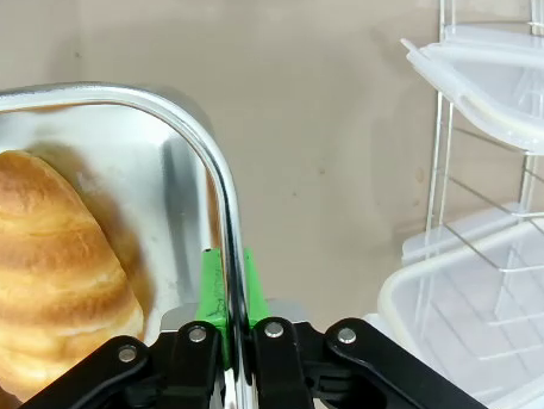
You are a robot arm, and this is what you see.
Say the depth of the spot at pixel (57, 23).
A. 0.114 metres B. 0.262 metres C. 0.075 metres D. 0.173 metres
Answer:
B
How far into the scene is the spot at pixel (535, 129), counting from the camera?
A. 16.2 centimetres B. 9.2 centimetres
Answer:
A
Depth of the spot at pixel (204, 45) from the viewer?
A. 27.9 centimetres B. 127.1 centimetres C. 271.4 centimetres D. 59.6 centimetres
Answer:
A
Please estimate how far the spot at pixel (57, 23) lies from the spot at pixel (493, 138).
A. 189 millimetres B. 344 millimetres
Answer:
B
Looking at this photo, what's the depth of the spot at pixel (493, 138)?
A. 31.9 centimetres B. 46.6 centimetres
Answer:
A
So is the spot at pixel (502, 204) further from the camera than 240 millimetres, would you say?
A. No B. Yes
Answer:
B
